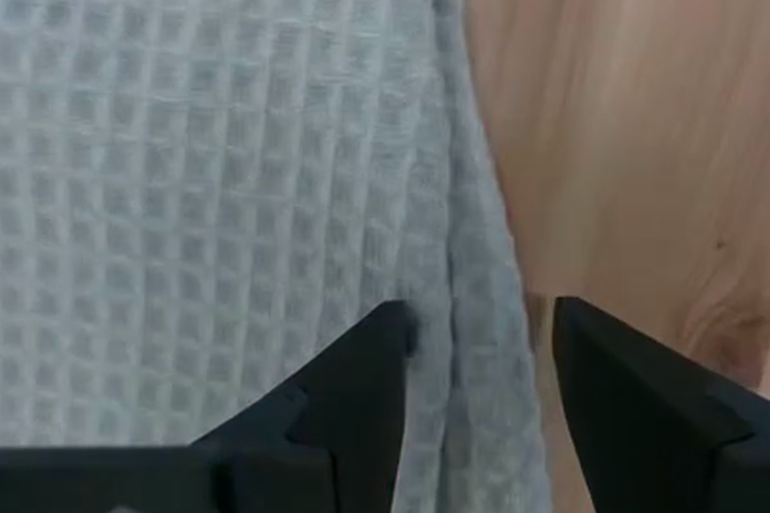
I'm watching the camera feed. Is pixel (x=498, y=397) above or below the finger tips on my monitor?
Below.

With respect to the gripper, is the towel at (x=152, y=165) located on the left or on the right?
Left.

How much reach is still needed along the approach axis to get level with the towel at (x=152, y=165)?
0.019 m.

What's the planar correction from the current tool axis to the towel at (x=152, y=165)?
Left 0.062 m, then up 0.025 m.

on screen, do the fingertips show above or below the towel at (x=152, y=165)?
Below.

